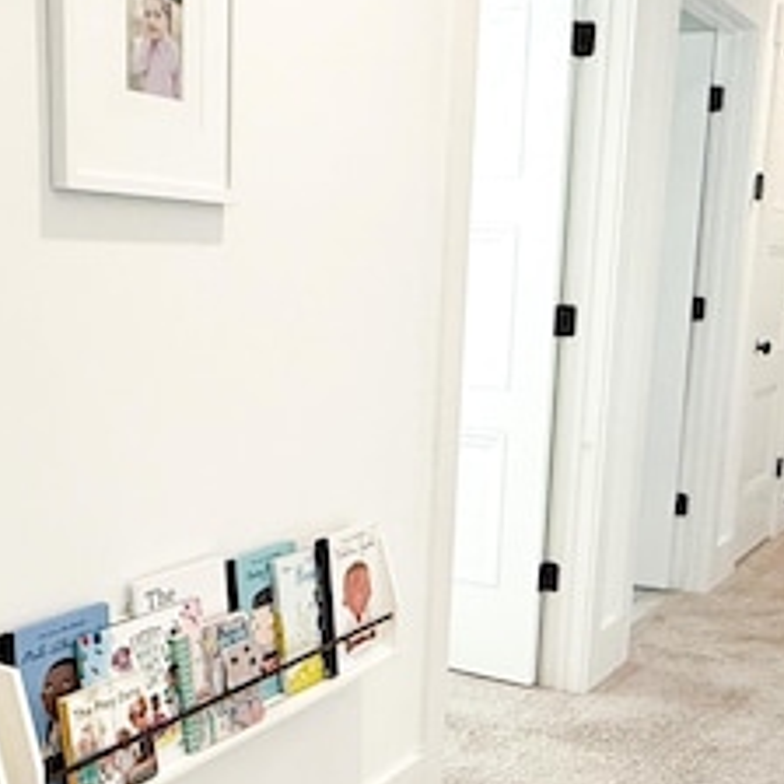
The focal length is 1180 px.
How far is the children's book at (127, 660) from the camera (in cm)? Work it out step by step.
Edge pixels: (166, 606), (160, 764)
Actual size ≈ 21.2 cm
Size in pixels = √((166 - 160)² + (764 - 606)²) = 158 px
Depth = focal length × actual size / size in pixels = 1180 × 21.2 / 158 = 158.3 cm
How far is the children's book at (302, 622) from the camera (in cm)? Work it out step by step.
Edge pixels: (294, 550), (300, 692)
Actual size ≈ 22.9 cm
Size in pixels = √((300 - 294)² + (692 - 550)²) = 142 px
Depth = focal length × actual size / size in pixels = 1180 × 22.9 / 142 = 190.3 cm
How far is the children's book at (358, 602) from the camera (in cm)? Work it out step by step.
Edge pixels: (333, 533), (344, 672)
Actual size ≈ 23.9 cm
Size in pixels = √((344 - 333)² + (672 - 533)²) = 139 px
Depth = focal length × actual size / size in pixels = 1180 × 23.9 / 139 = 202.9 cm
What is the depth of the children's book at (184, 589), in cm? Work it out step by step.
Edge pixels: (126, 589), (227, 584)
Actual size ≈ 14.5 cm
Size in pixels = √((227 - 126)² + (589 - 584)²) = 101 px
Depth = focal length × actual size / size in pixels = 1180 × 14.5 / 101 = 169.4 cm
